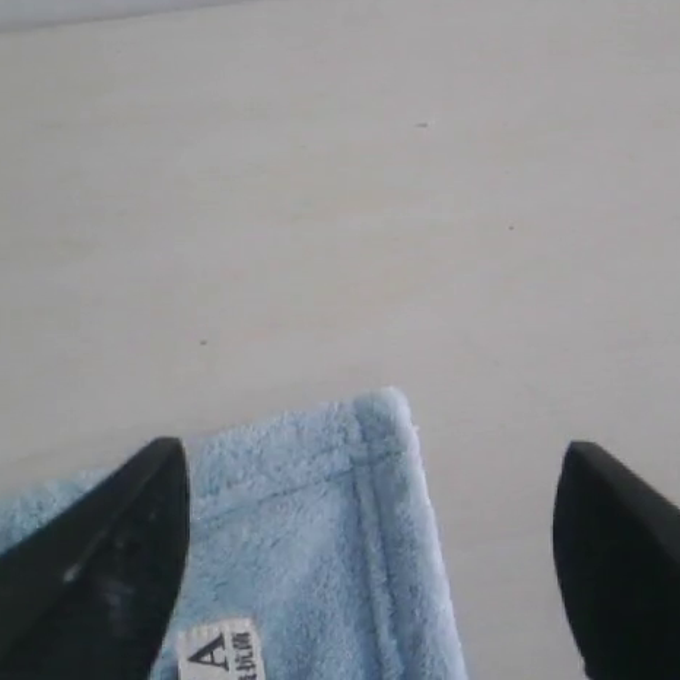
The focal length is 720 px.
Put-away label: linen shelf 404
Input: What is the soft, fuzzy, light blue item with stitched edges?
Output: A towel
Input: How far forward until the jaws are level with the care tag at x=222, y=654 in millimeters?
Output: 47 mm
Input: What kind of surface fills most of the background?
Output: A plain, pale, flat surface
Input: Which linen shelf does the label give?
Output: Shelf 404
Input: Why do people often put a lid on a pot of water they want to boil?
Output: The lid keeps the heat in, so the water boils sooner.
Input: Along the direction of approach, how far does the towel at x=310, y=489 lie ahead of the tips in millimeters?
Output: 80 mm
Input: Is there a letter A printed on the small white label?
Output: Yes, the white label has a letter A on it.
